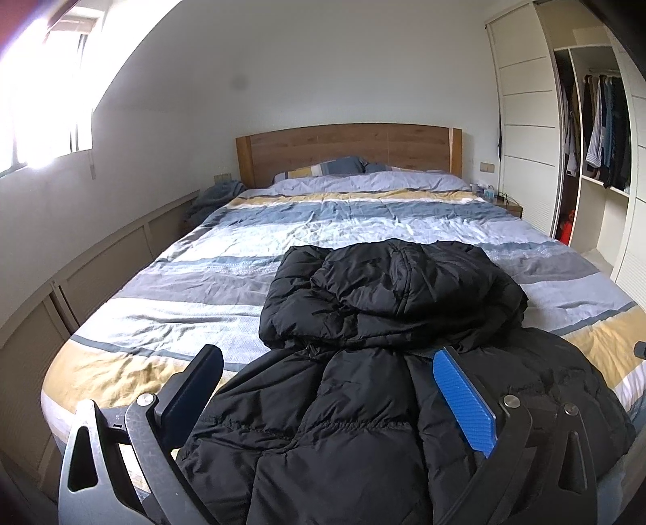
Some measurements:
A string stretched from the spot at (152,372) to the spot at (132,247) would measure 125.9 cm.
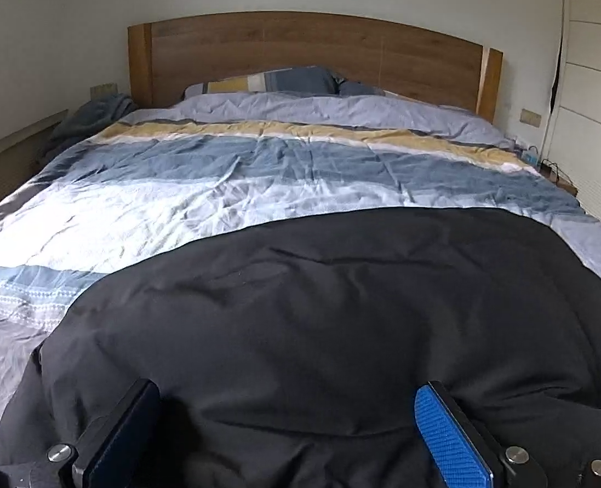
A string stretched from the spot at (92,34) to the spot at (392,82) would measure 153.0 cm.
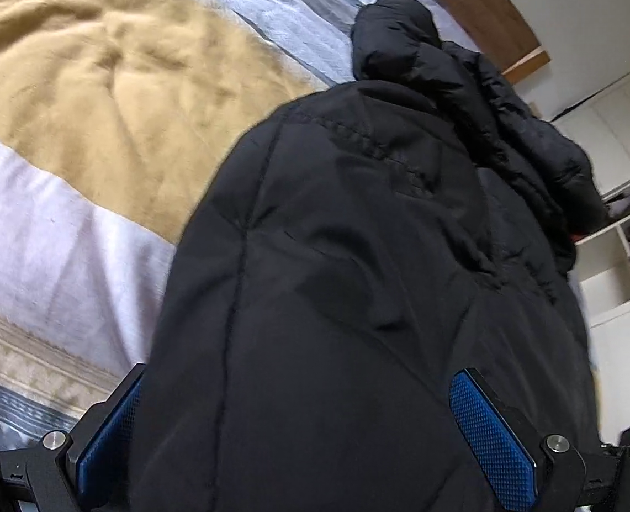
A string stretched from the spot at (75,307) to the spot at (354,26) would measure 37.1 cm.
